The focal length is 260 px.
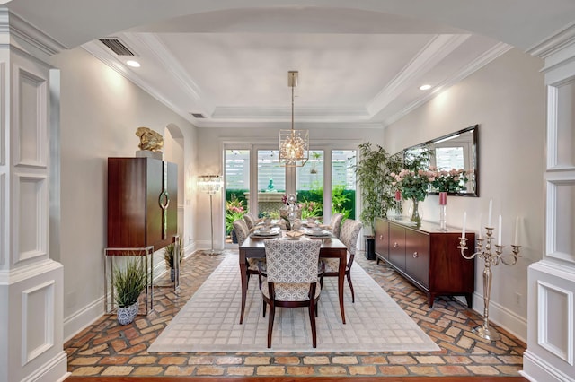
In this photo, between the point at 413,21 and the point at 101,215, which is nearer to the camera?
the point at 413,21

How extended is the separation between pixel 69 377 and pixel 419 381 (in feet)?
8.01

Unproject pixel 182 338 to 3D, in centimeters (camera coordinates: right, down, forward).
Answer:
(-93, 131, 234)

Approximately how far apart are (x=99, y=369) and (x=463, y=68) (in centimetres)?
448

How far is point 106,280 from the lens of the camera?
2.85 m

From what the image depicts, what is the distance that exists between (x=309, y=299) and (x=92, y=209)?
7.65 ft

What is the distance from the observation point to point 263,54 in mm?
3111

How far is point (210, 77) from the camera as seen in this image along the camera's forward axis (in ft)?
12.4

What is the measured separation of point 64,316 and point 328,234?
2.60 m

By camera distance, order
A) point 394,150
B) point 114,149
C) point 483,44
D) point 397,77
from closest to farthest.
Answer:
point 483,44 < point 114,149 < point 397,77 < point 394,150

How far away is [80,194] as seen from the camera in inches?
99.7

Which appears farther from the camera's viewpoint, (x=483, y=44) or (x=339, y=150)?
(x=339, y=150)

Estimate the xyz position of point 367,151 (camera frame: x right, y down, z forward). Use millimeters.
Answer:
(1675, -814, 5516)

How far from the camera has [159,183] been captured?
308 centimetres

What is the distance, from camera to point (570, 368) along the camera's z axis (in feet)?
5.22

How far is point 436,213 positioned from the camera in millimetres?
3748

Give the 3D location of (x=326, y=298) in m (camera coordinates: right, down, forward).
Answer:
(0.47, 1.30, 3.22)

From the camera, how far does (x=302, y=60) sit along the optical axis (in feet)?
10.8

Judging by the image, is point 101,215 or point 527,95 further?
point 101,215

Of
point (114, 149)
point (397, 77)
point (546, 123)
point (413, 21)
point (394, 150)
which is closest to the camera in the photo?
point (546, 123)

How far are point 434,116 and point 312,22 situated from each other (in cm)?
255

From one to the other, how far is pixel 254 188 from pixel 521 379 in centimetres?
489

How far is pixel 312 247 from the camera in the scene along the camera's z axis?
7.22 ft
